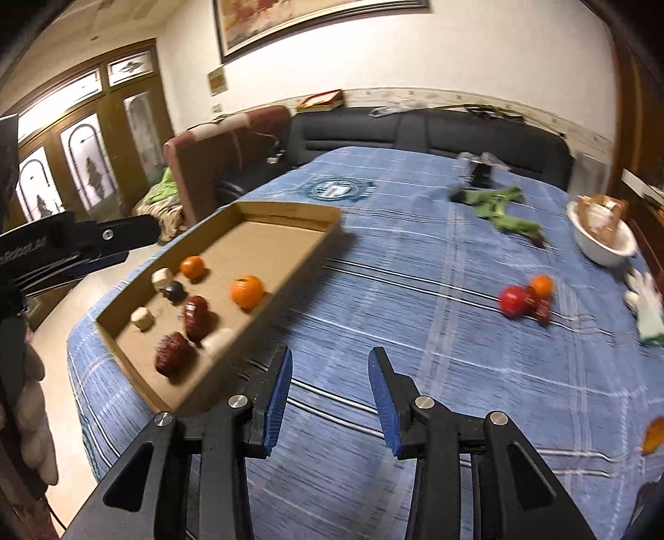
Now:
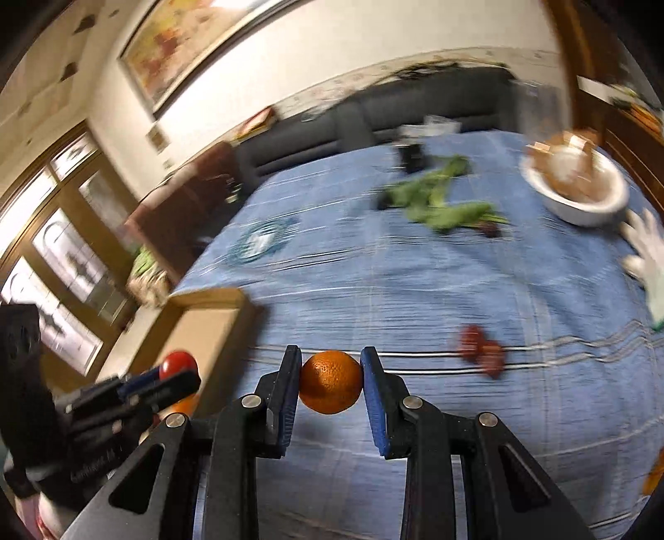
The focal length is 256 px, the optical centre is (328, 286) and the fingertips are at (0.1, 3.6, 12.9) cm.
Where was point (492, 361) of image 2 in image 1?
[544, 310]
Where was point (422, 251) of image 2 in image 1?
[492, 235]
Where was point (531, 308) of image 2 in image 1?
[565, 292]
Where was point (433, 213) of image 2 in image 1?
[500, 216]
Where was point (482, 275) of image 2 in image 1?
[533, 262]
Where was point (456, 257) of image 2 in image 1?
[516, 246]
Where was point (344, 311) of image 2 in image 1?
[433, 254]
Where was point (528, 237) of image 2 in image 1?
[562, 256]
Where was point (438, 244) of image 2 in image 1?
[502, 236]
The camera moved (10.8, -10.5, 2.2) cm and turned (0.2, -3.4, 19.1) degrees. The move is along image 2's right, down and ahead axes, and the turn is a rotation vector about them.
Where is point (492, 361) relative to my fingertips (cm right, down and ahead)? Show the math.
In image 1: (544, 310)
Lens distortion: too large to triangulate
Depth ≈ 15.3 cm
Right of the camera ≈ 12.0 cm
Down from the camera ≈ 5.4 cm
Offset = (right, down, depth) − fingertips = (12.0, 5.4, 15.3) − (0.1, 3.6, 12.9) = (11.9, 1.8, 2.4) cm
Is that point where the fingertips would close? no
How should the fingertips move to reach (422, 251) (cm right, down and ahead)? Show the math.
In image 1: (492, 235)
Lens distortion: too large to triangulate
Depth ≈ 26.5 cm
Right of the camera ≈ 10.3 cm
Down from the camera ≈ -3.9 cm
Offset = (right, down, depth) − fingertips = (10.3, -3.9, 26.5) − (0.1, 3.6, 12.9) = (10.2, -7.5, 13.6) cm
Is that point where the fingertips would close? no
